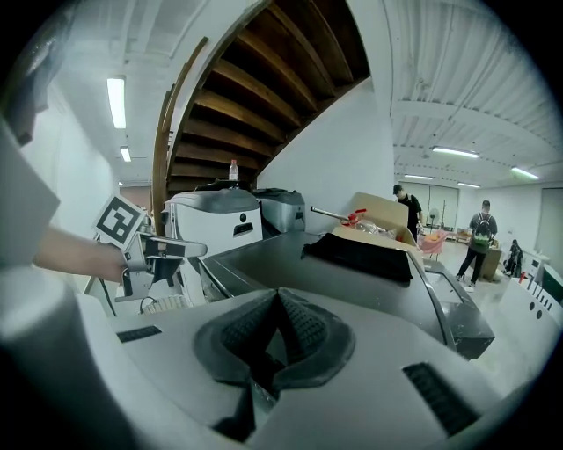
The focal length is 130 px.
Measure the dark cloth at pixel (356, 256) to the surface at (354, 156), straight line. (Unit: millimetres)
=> 1300 mm
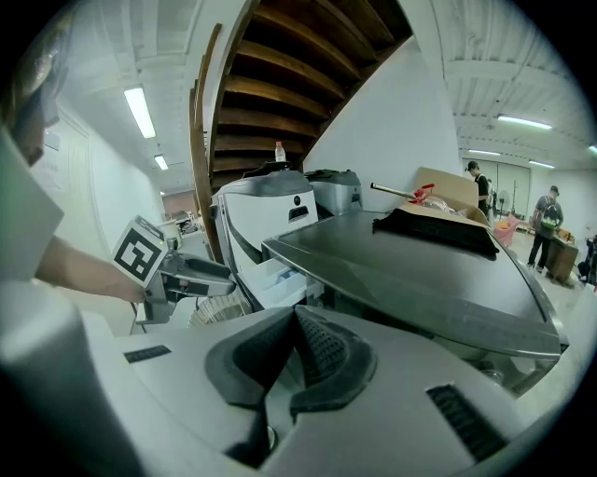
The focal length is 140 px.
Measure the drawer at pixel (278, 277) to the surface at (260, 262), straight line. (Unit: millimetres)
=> 410 mm
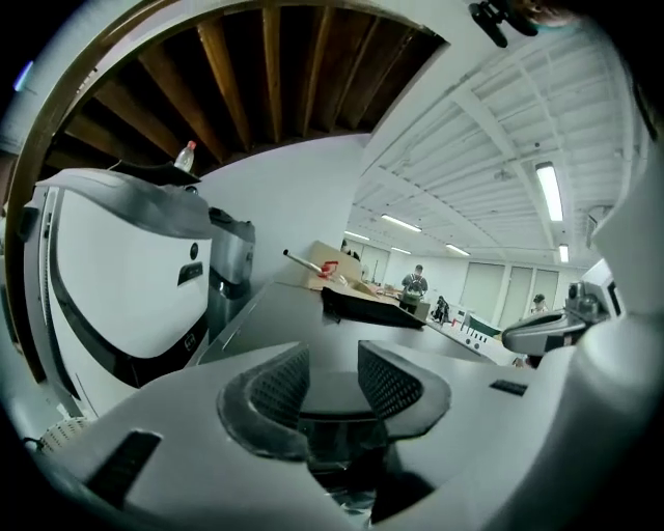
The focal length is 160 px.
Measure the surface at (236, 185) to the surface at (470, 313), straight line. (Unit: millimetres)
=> 6055 mm
